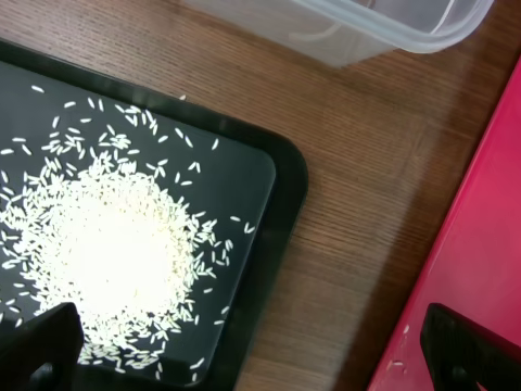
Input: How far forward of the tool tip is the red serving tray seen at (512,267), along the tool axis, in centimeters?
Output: 12.6 centimeters or so.
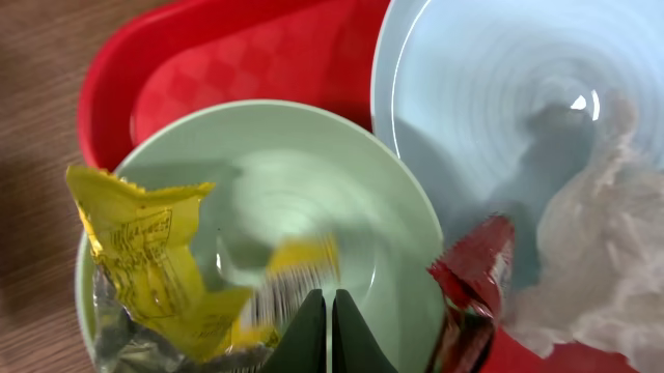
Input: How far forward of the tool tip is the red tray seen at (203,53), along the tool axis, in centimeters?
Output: 9.3 centimeters or so.
